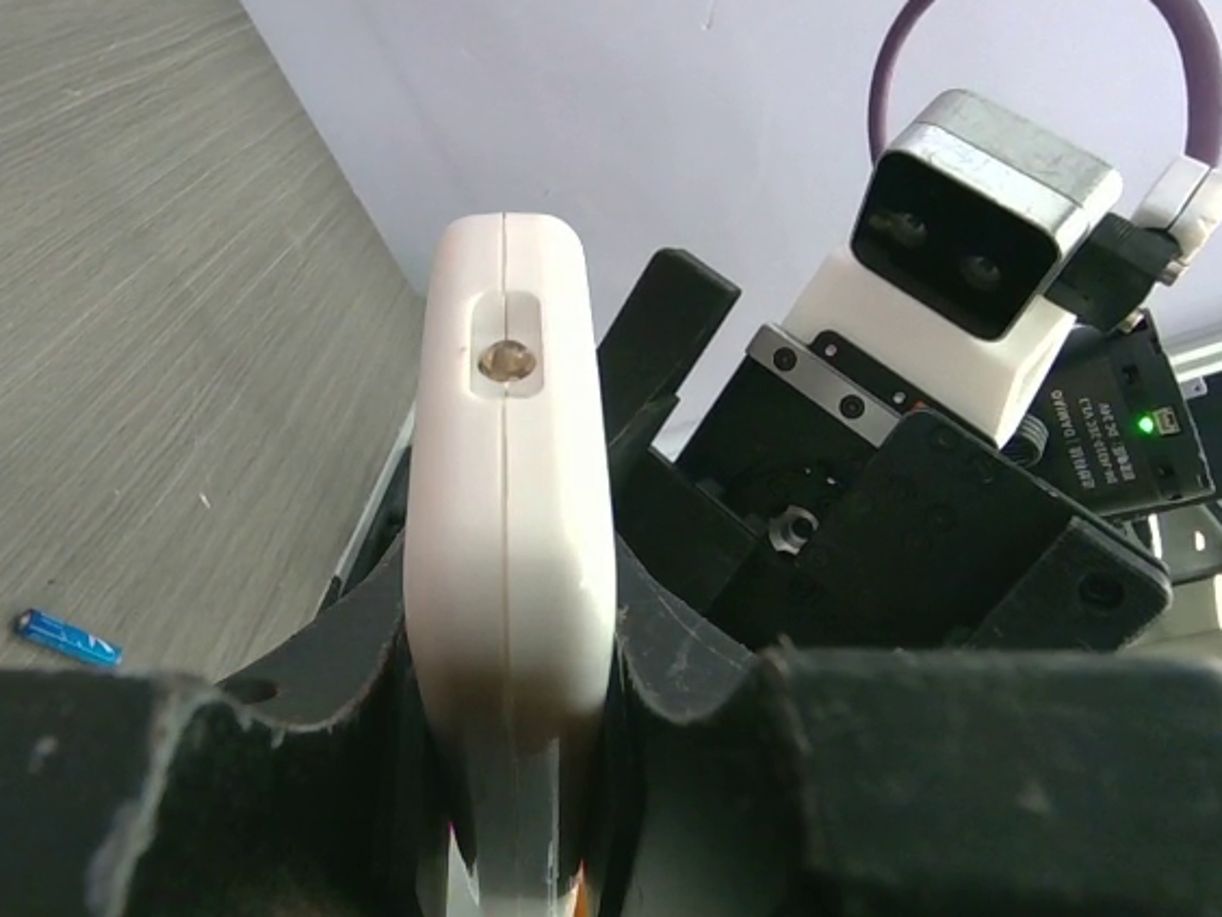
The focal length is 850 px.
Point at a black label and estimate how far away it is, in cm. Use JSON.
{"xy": [1114, 443], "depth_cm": 23.1}
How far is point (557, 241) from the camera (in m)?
0.088
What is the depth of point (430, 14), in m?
0.659
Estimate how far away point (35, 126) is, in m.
0.410
